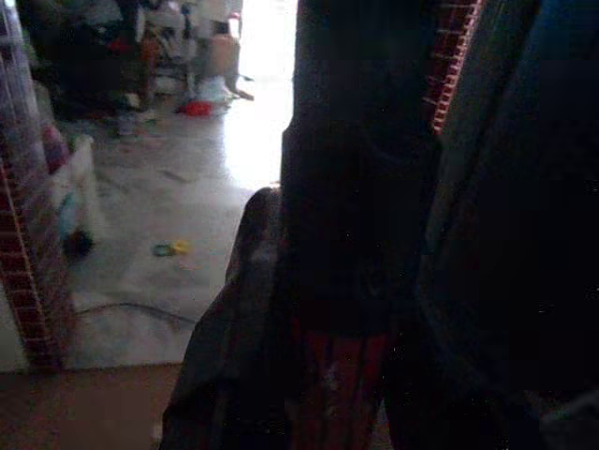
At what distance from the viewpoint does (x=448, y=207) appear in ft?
3.106

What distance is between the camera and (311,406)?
2.86 inches

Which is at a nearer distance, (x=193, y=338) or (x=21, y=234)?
(x=193, y=338)

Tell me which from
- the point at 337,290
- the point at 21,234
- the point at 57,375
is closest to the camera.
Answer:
the point at 337,290

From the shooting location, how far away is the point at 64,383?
35.80 inches

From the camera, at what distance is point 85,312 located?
3.623 feet

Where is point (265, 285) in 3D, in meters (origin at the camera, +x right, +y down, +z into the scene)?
(-0.006, 0.011, 0.066)

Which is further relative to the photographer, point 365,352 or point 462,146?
point 462,146

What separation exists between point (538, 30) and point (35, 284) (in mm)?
1151

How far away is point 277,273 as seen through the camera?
0.218 ft

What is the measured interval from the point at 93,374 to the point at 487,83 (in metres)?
1.137

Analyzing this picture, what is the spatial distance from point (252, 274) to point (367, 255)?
0.022 metres

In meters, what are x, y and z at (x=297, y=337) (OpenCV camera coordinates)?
(-0.001, 0.020, 0.066)

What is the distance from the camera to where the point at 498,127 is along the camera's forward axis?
83.6cm

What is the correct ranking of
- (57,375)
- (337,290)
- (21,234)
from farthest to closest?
(57,375)
(21,234)
(337,290)

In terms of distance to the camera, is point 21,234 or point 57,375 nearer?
point 21,234

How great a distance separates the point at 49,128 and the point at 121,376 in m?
0.670

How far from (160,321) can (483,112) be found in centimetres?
101.5

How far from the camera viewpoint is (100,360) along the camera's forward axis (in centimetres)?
97.7

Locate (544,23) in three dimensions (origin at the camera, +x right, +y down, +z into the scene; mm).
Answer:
(468, -385, 739)

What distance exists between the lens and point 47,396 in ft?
2.885

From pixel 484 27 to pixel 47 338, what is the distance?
1.165 m

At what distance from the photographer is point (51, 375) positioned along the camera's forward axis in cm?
92.4
